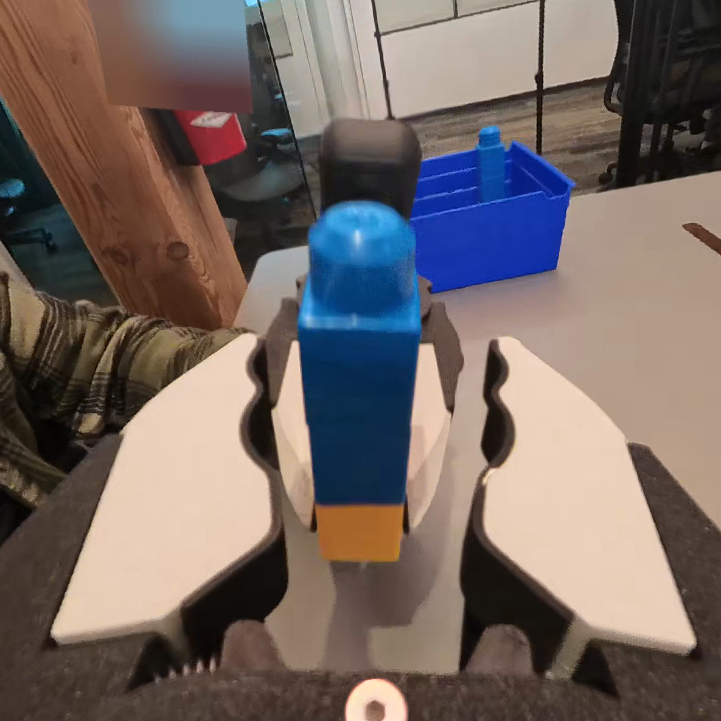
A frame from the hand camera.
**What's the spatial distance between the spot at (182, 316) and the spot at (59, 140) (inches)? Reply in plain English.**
12.1 inches

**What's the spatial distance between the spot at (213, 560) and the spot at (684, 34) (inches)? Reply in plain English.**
101.6 inches

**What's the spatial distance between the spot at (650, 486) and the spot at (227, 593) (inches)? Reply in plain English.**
2.7 inches

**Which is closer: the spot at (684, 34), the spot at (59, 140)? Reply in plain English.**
That would be the spot at (59, 140).

